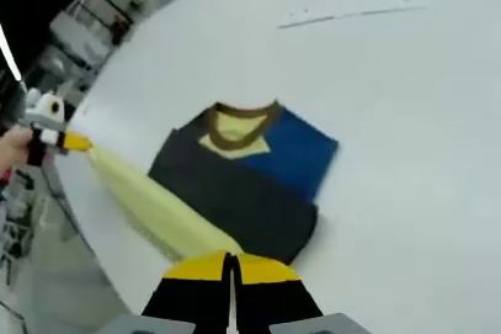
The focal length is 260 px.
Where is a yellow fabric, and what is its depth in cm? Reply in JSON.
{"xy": [158, 205], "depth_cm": 31.0}
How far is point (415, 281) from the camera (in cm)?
15.1
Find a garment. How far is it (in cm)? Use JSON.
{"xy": [270, 141], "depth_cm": 33.0}
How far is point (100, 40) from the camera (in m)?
5.62
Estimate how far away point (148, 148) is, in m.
0.56
